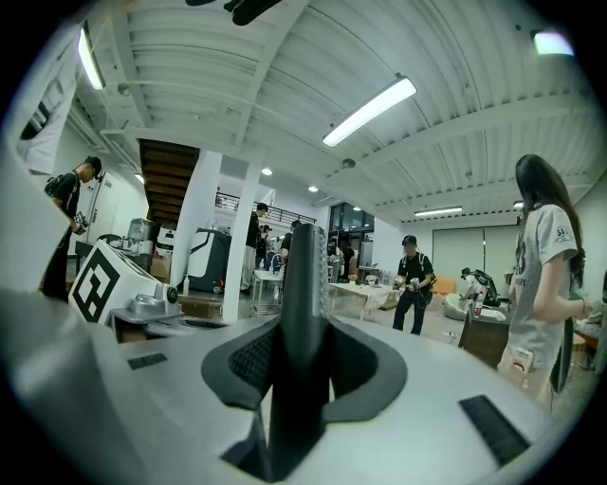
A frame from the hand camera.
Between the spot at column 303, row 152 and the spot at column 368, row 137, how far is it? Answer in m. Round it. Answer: Around 1.12 meters.
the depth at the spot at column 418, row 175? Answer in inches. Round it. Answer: Around 86 inches.
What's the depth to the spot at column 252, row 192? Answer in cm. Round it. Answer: Around 219 centimeters.
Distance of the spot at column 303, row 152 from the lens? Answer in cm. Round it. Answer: Around 227 centimeters.
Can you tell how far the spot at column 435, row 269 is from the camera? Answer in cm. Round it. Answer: Around 386 centimeters.
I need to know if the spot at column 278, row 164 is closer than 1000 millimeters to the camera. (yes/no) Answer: No.
